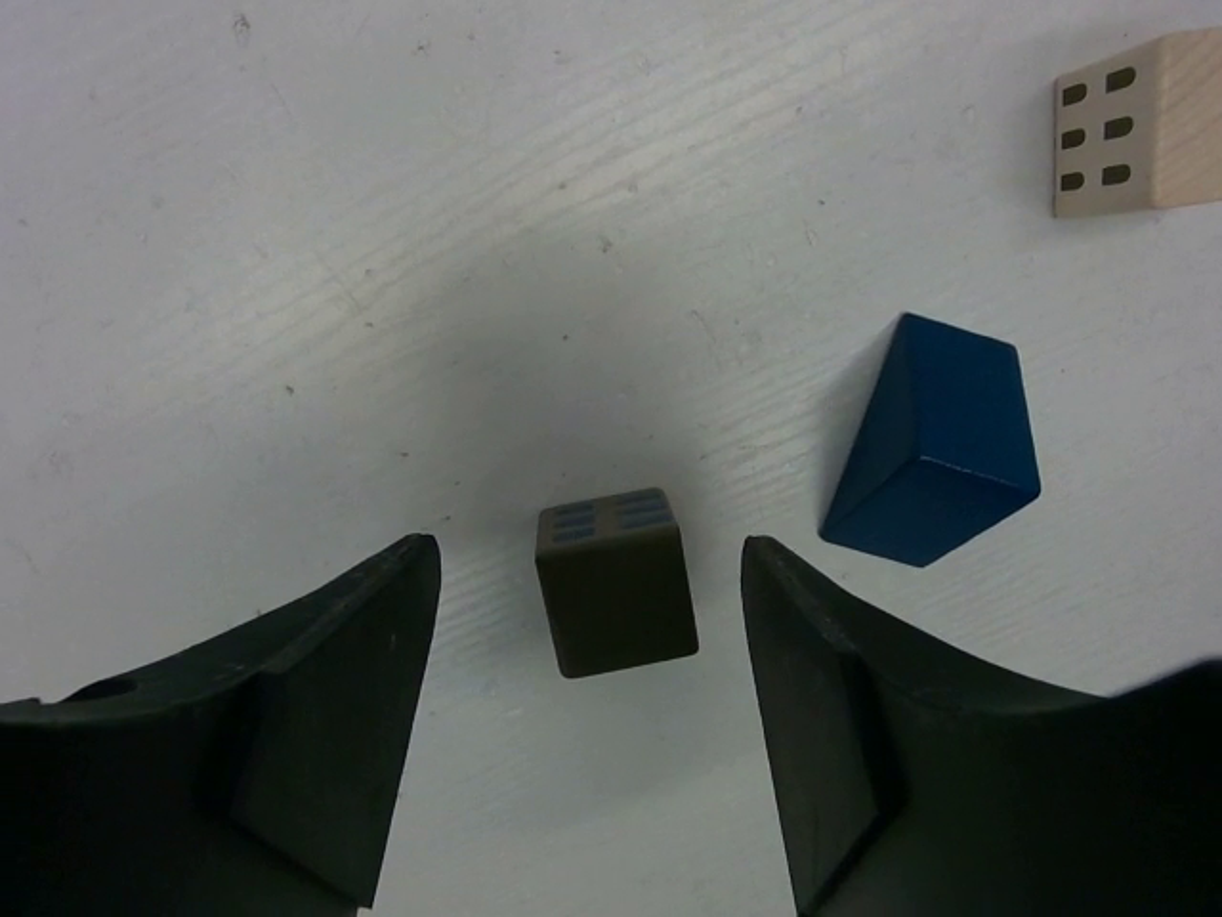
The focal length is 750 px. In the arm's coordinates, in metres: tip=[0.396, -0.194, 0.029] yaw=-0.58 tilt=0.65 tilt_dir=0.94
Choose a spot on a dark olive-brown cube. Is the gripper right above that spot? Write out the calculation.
Dark olive-brown cube: pixel (615, 608)
Where the gripper would land: (581, 586)
Gap right in the picture ≈ 0.007 m
Gap up in the picture ≈ -0.005 m
Picture right, in the arm's axes = (cos(yaw), sin(yaw)) = (cos(-0.58), sin(-0.58)) = (0.836, -0.548)
Picture up, in the arm's axes = (-sin(yaw), cos(yaw)) = (0.548, 0.836)
Move = gap right × picture right + gap up × picture up = 0.007 × (0.836, -0.548) + (-0.005) × (0.548, 0.836) = (0.003, -0.008) m
Target = tip + move = (0.396, -0.194) + (0.003, -0.008) = (0.399, -0.202) m
Distance to move = √(0.003² + (-0.008)²) = 0.009 m
Lined up (within 0.02 m)? 0.009 < 0.02, so yes
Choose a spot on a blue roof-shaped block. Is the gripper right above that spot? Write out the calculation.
Blue roof-shaped block: pixel (936, 446)
Where the gripper would land: (581, 586)
Gap right in the picture ≈ 0.072 m
Gap up in the picture ≈ 0.028 m
Picture right, in the arm's axes = (cos(yaw), sin(yaw)) = (cos(-0.58), sin(-0.58)) = (0.836, -0.548)
Picture up, in the arm's axes = (-sin(yaw), cos(yaw)) = (0.548, 0.836)
Move = gap right × picture right + gap up × picture up = 0.072 × (0.836, -0.548) + 0.028 × (0.548, 0.836) = (0.076, -0.016) m
Target = tip + move = (0.396, -0.194) + (0.076, -0.016) = (0.472, -0.210) m
Distance to move = √(0.076² + (-0.016)²) = 0.078 m
Lined up (within 0.02 m)? 0.078 ≥ 0.02, so no
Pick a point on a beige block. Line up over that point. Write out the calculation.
Beige block: pixel (1140, 125)
Where the gripper would land: (581, 586)
Gap right in the picture ≈ 0.105 m
Gap up in the picture ≈ 0.089 m
Picture right, in the arm's axes = (cos(yaw), sin(yaw)) = (cos(-0.58), sin(-0.58)) = (0.836, -0.548)
Picture up, in the arm's axes = (-sin(yaw), cos(yaw)) = (0.548, 0.836)
Move = gap right × picture right + gap up × picture up = 0.105 × (0.836, -0.548) + 0.089 × (0.548, 0.836) = (0.137, 0.017) m
Target = tip + move = (0.396, -0.194) + (0.137, 0.017) = (0.533, -0.177) m
Distance to move = √(0.137² + 0.017²) = 0.138 m
Lined up to begin with (within 0.02 m)? 0.138 ≥ 0.02, so no
